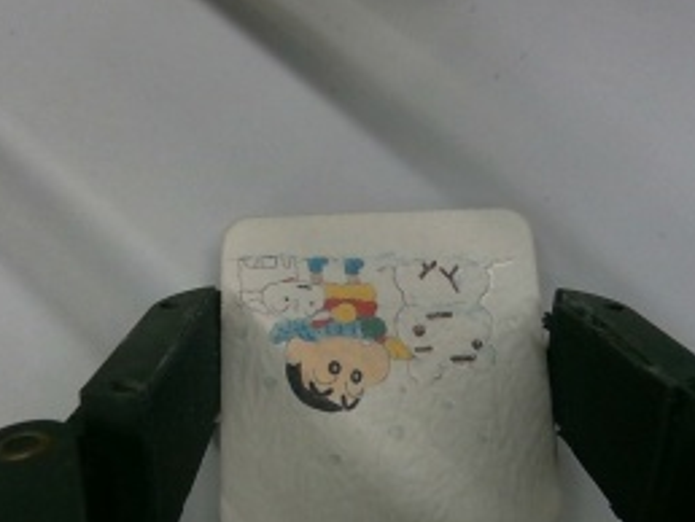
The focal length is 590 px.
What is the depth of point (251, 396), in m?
0.089
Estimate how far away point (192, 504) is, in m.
0.091
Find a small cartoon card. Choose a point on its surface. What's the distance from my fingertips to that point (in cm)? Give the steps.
Where the fingertips would meet: at (382, 326), depth ≈ 11.2 cm
Small cartoon card: at (389, 434), depth ≈ 8.7 cm
Forward = object depth − fingertip depth = 8.7 − 11.2 = -2.5 cm
Right of the fingertips ≈ -0.1 cm
Down from the fingertips ≈ 1.5 cm
Straight-line distance = √(forward² + right² + down²) = √((-2.5)² + (-0.1)² + 1.5²) = 2.9 cm
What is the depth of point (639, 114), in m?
0.125
